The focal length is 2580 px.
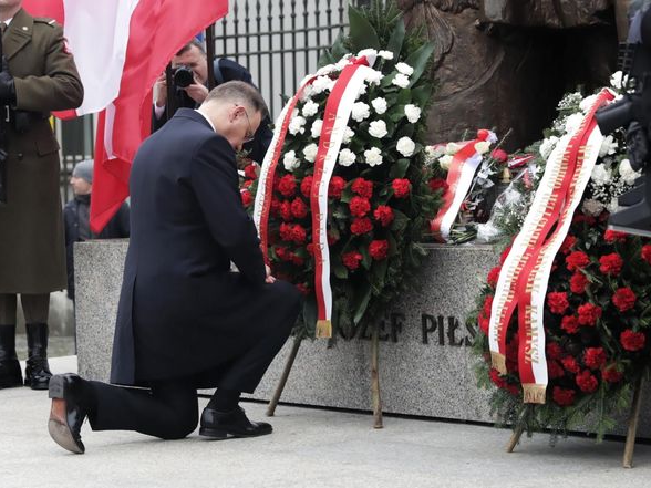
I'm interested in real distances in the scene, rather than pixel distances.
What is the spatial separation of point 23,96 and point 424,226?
9.23ft

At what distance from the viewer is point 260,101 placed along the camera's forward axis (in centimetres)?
1043

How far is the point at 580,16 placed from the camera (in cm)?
1253

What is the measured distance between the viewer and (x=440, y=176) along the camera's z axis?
11.4 m

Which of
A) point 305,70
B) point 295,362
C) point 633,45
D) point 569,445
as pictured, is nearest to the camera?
point 633,45

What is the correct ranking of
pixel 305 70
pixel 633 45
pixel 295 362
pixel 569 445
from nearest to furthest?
1. pixel 633 45
2. pixel 569 445
3. pixel 295 362
4. pixel 305 70

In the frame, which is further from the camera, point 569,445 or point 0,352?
point 0,352

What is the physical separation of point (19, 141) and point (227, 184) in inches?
138

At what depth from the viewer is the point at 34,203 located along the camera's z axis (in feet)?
43.8

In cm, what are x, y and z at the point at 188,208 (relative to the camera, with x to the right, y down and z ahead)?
(-53, -14, 1002)

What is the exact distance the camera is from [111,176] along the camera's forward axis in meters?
14.2

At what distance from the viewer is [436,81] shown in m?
11.3

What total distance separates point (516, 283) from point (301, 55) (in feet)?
33.0

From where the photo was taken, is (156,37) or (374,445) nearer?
(374,445)

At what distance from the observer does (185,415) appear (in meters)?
10.3

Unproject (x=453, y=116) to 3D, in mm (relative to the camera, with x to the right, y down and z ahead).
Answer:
(656, -653, 13257)

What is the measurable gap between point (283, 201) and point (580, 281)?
2.26 m

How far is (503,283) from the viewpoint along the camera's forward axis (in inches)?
365

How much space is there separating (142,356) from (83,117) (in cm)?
1424

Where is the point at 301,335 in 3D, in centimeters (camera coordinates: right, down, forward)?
(-10, 40, 1112)

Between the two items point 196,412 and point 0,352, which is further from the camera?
point 0,352

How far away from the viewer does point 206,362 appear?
10.2 m

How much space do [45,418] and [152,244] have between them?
72.7 inches
